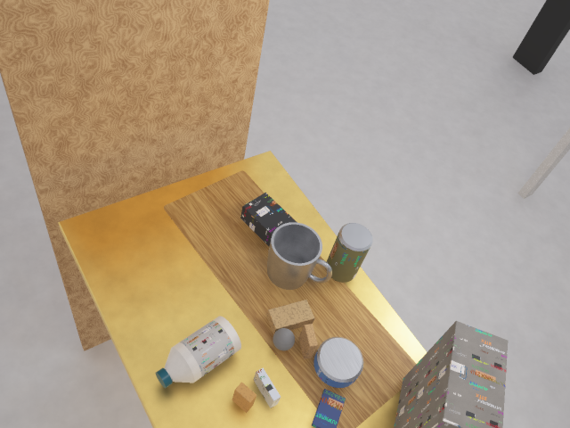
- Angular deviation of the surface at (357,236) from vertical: 90°
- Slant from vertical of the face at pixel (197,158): 0°
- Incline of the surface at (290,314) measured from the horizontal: 0°
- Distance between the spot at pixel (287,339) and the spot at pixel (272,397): 10.7cm
